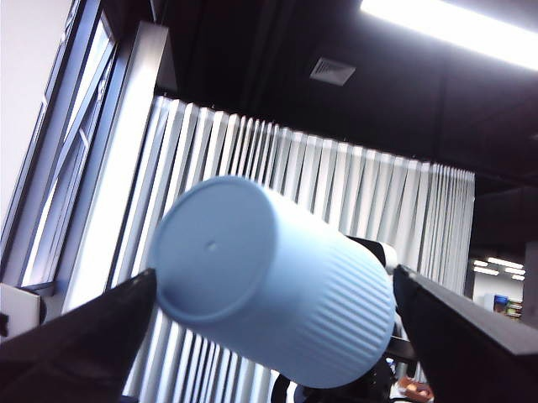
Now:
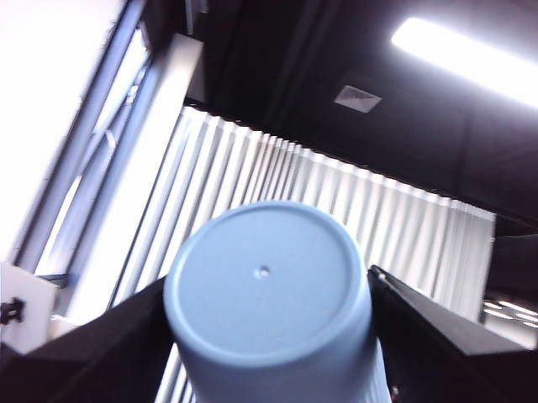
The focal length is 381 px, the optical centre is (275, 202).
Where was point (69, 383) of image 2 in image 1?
on the gripper
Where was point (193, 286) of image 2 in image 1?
moved
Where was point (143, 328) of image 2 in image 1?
on the gripper
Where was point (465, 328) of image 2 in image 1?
on the gripper
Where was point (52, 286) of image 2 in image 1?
[38, 296]
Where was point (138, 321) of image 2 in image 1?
on the gripper
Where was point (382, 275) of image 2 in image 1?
on the gripper
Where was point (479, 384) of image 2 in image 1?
on the gripper
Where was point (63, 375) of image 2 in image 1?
on the gripper
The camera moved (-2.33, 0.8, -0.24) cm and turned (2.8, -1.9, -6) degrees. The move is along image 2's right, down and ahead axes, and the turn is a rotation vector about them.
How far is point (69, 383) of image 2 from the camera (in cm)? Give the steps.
Same point in image 1: it moves with the camera, so can't triangulate
Estimated depth ≈ 7.0 cm
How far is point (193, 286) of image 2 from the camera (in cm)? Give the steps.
Same point in image 1: it moved, so can't triangulate
Estimated depth ≈ 10.2 cm
